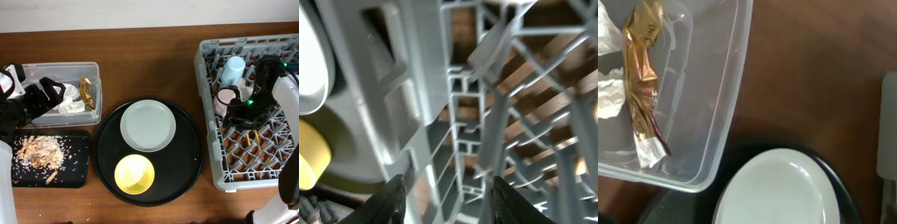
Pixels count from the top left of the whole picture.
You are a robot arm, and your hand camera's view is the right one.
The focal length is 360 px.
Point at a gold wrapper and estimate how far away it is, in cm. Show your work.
Location: (643, 75)
Edge pixels: (642, 1), (649, 166)
Span in the image = √((649 − 642)² + (166 − 1)²) = 165 px
Real span ≈ 15.2 cm
Depth = focal length × real span / span in the image = 360 × 15.2 / 165 = 33.2 cm
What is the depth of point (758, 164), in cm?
41.5
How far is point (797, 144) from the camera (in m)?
0.435
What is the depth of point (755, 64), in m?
0.443
